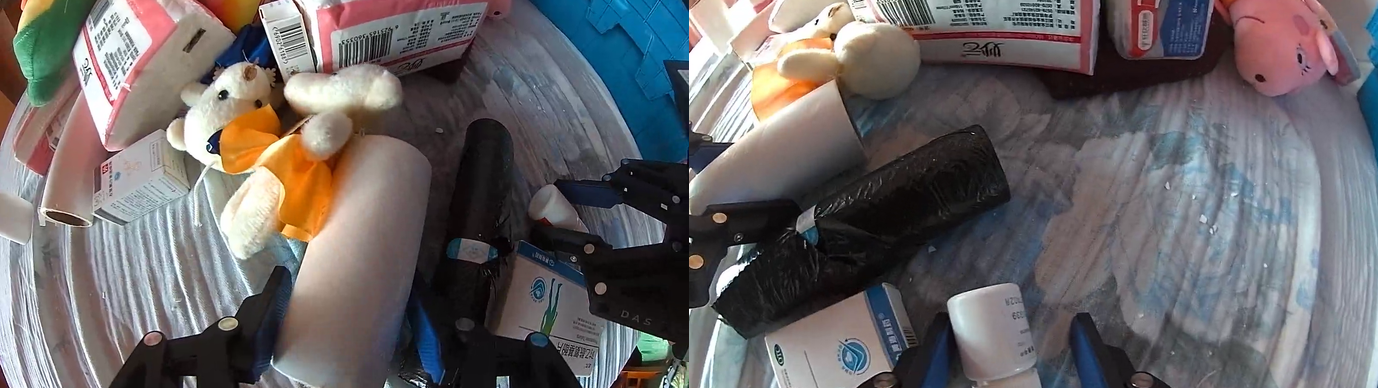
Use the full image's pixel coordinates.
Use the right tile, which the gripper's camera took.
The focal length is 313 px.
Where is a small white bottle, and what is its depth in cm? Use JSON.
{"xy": [995, 350], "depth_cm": 9.9}
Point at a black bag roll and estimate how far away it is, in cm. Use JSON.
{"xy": [899, 218], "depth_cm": 11.3}
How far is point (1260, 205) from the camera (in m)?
0.14
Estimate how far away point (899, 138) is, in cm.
15.3
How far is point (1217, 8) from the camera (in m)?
0.15
